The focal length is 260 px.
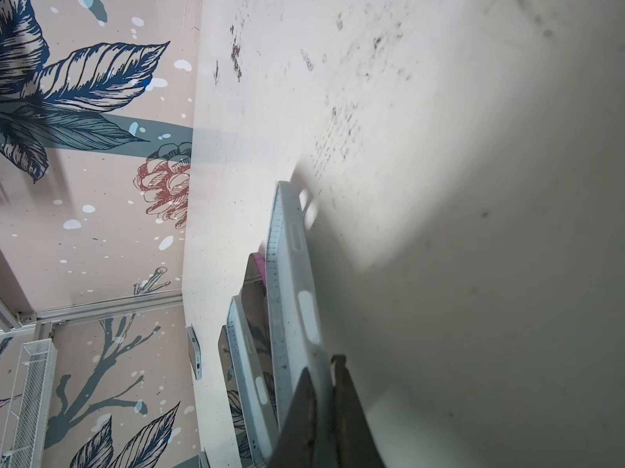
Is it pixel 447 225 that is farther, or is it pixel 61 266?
pixel 61 266

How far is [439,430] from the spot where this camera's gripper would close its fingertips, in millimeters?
48

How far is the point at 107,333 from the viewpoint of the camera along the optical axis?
858mm

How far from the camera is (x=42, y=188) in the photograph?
56.1 centimetres

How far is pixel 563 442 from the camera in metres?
0.065

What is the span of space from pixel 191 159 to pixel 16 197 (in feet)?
1.121

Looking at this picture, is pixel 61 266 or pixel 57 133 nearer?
pixel 57 133

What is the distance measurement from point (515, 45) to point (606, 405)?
8.7 centimetres

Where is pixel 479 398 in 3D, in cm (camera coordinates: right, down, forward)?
(5.4, 5.0, 8.3)

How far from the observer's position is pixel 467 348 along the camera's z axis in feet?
0.281

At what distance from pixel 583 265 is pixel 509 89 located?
4.7cm

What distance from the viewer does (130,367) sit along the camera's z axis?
2.714ft

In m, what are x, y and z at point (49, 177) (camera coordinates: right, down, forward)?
(-0.520, -0.106, 0.548)

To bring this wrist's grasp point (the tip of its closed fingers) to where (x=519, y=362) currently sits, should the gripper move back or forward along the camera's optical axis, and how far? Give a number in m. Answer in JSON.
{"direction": "back", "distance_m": 0.022}

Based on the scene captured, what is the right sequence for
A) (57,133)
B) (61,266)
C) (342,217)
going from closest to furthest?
(342,217) → (57,133) → (61,266)

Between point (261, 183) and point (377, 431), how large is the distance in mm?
190

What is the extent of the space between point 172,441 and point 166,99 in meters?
0.826

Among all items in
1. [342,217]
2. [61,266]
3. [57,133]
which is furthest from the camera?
[61,266]

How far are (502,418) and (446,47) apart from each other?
111mm

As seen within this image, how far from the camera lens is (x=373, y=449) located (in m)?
0.060

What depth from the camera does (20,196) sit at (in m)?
0.557

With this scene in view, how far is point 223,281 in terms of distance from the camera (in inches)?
15.17

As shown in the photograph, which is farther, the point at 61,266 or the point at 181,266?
the point at 181,266

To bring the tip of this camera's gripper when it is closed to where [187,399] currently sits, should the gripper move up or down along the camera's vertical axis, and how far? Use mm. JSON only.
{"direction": "down", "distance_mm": 420}

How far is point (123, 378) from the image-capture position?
807mm

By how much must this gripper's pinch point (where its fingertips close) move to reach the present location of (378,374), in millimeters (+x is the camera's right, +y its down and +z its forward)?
(27, 13, 28)

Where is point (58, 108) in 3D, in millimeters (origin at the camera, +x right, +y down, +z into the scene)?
(-433, -201, 470)
